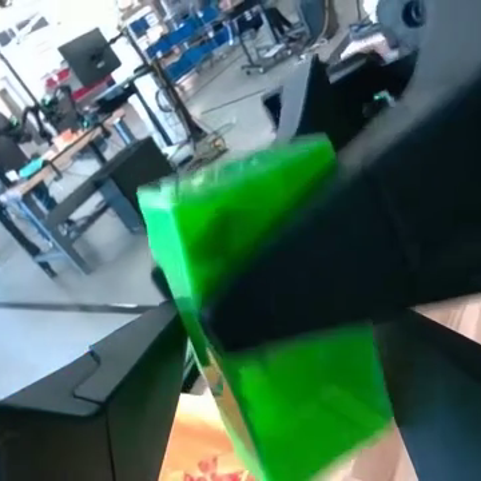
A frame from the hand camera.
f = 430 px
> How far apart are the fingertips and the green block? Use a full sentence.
Right now, the green block is 0.023 m from the gripper tips.
